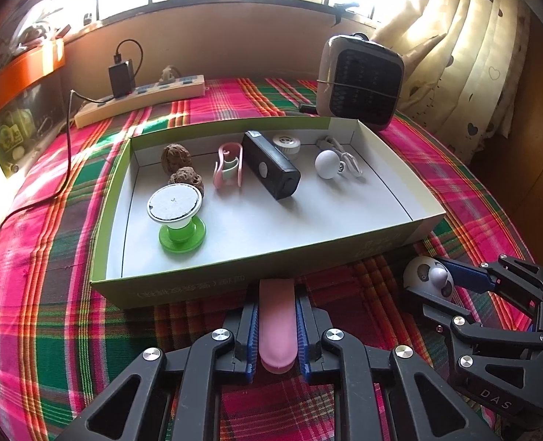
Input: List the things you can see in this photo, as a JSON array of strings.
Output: ["open green box with a white inside", "pink clip-like object", "black block-shaped object", "two brown bumpy objects", "green object with a round silver top", "small round silver and white object", "white and metal object with a rounded end", "pink flat object", "black gripper parts", "plaid tablecloth", "black and grey box-shaped device", "wooden strip", "black cable", "light curtain"]
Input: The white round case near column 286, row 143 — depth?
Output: approximately 201 millimetres
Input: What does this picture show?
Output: An open green box with a white inside, holding several small objects, sits on a colorful plaid cloth while black robotic gripper parts reach in and a pink object is between the central jaws.
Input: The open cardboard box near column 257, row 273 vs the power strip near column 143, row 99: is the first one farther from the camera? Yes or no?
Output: no
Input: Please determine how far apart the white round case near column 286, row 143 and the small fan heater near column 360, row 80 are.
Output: approximately 151 millimetres
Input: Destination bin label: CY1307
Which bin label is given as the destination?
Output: The destination bin label is CY1307.
